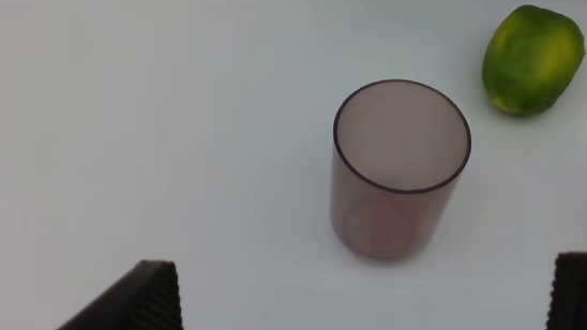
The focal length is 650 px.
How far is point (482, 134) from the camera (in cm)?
45.6
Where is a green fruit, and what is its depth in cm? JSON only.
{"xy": [537, 50], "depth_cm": 43.0}
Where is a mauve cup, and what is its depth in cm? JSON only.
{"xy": [401, 135], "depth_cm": 37.1}
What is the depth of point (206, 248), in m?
0.391
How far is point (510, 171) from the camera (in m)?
0.440
